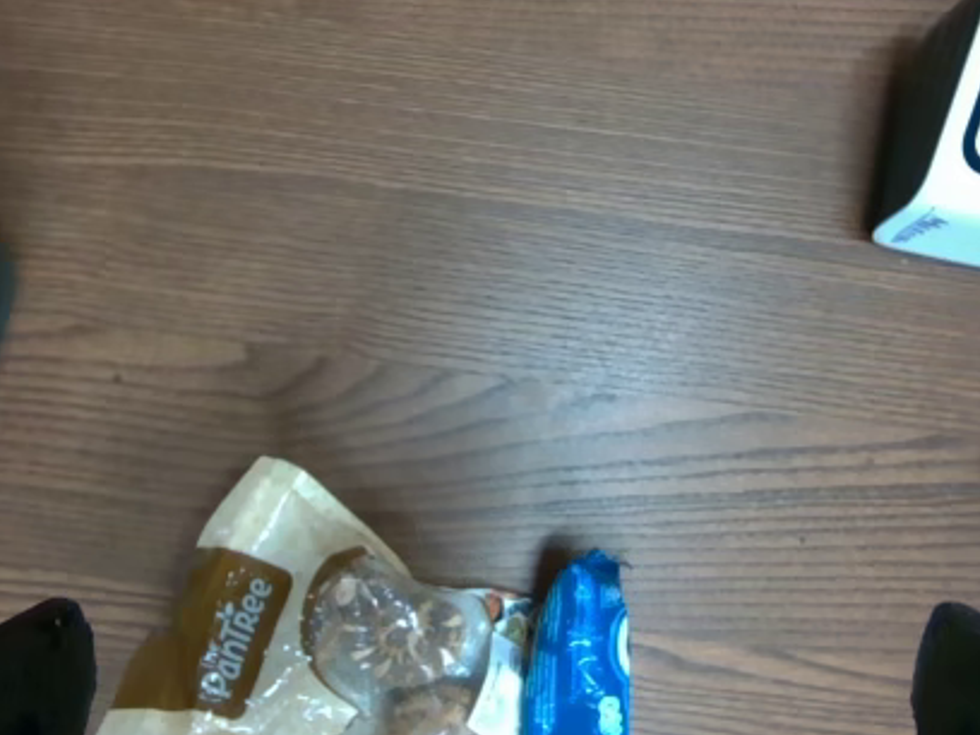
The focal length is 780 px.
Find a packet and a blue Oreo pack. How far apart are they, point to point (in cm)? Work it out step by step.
Packet: pixel (323, 688), depth ≈ 34.9 cm
Blue Oreo pack: pixel (577, 676), depth ≈ 35.0 cm
Offset across the image ≈ 11.4 cm
Depth offset = 35.0 - 34.9 = 0.1 cm
Total distance = √(offset across the image² + depth offset²) = √(11.4² + 0.1²) = 11.4 cm
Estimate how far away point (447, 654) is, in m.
0.359
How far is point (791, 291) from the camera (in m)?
0.409
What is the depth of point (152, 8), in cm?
40.1
